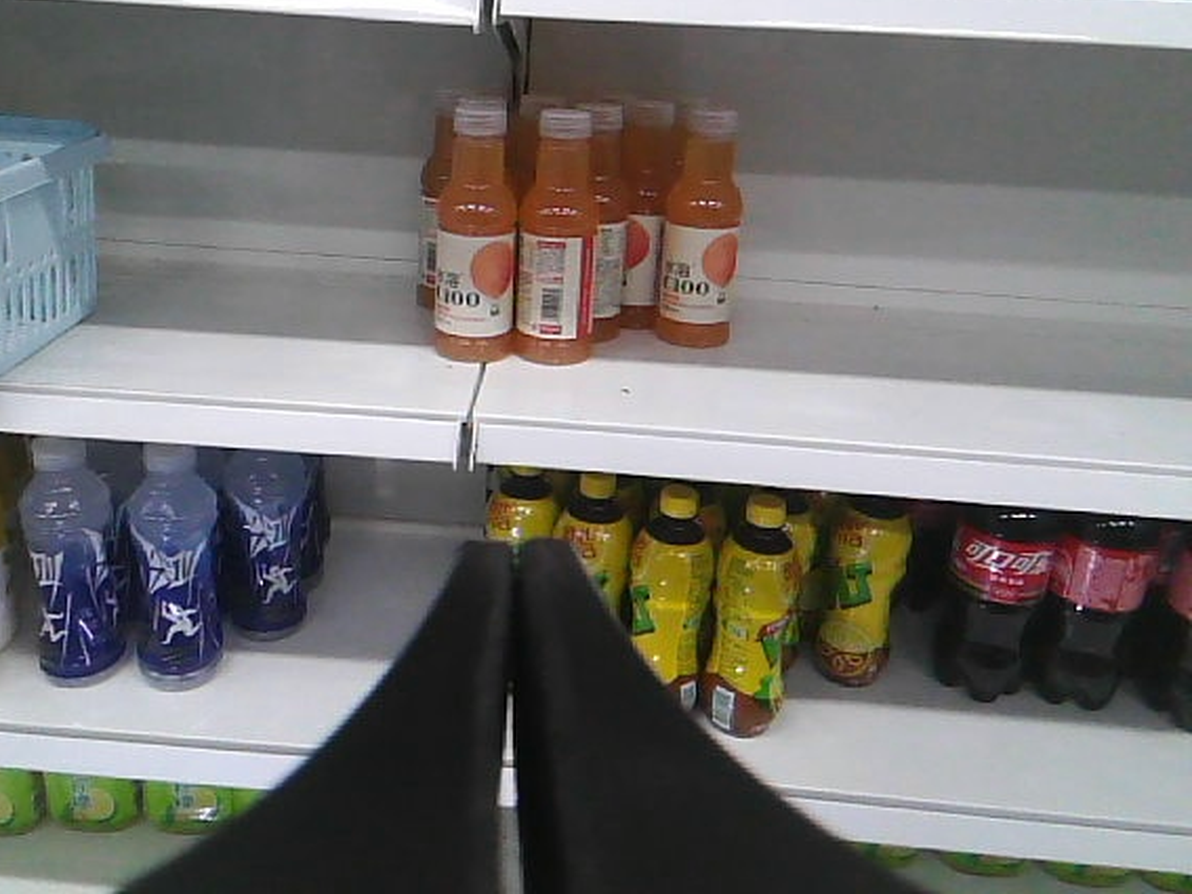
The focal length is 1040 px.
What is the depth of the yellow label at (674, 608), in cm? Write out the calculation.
Real size ≈ 5.9 cm
Edge pixels: (631, 603), (704, 613)
Size in the image = sqrt((704 - 631)^2 + (613 - 603)^2) = 74 px
Depth = focal length * real size / size in the image = 1040 * 5.9 / 74 = 82.9 cm
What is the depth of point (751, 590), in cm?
82.4
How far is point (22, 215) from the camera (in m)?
0.74
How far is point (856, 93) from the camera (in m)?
0.97
